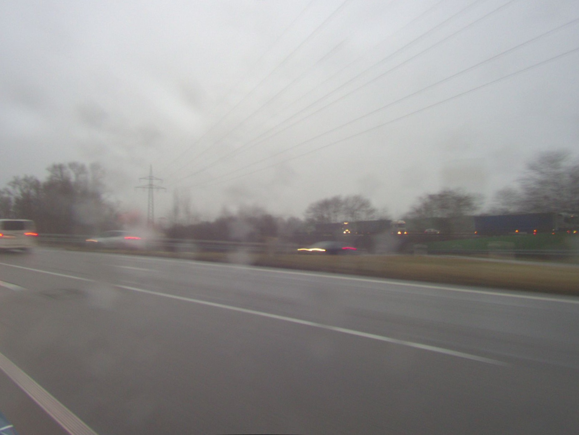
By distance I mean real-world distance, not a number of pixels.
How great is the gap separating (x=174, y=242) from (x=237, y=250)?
18.4 ft

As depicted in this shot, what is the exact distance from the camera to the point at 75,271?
1178cm

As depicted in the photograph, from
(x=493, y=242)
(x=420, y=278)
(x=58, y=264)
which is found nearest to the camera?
(x=420, y=278)

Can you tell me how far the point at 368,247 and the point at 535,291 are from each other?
6698cm

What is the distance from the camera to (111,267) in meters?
12.6

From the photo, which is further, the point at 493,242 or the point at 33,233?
the point at 493,242

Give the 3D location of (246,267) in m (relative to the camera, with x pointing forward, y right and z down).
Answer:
(12.50, -1.53, 1.68)

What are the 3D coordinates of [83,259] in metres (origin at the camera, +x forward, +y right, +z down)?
(16.71, -9.93, 1.96)

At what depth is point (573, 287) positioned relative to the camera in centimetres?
770

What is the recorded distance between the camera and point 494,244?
114ft

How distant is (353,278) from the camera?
10.1m

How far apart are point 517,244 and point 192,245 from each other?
28605mm

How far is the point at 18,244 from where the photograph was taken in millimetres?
17556

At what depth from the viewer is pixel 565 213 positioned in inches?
1161

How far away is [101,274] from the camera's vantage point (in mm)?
10836

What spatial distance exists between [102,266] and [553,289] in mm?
13509

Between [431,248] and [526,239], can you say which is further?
[431,248]

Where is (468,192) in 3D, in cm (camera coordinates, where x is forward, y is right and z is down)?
(924, 438, -59)

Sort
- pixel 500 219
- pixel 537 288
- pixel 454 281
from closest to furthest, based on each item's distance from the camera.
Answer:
pixel 537 288
pixel 454 281
pixel 500 219

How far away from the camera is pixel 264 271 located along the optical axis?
37.5 feet

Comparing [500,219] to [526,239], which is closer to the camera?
[526,239]

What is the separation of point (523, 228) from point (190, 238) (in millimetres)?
58727

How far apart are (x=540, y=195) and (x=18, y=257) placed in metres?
37.2
